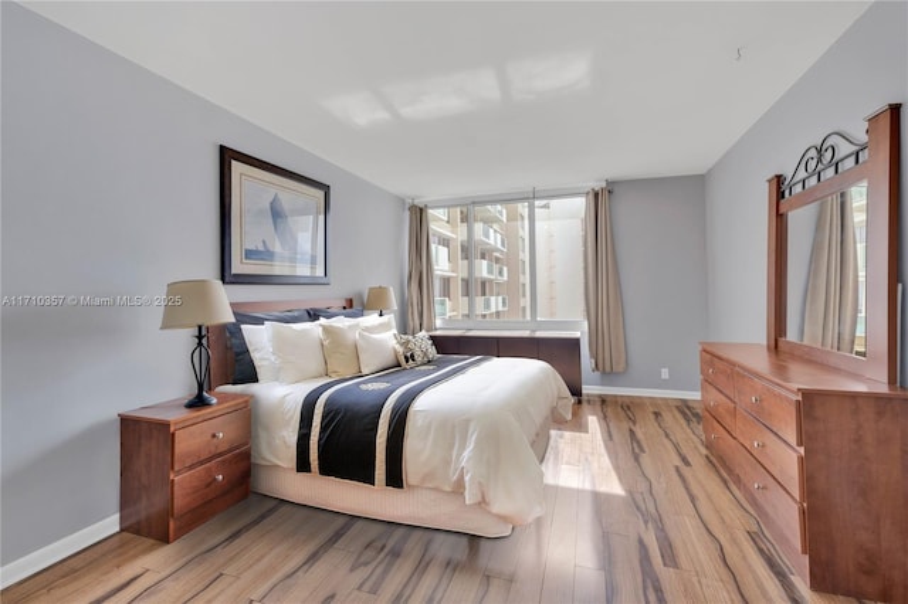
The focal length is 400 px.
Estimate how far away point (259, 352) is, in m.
2.66
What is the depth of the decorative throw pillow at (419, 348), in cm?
320.1
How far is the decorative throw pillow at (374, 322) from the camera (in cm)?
337.0
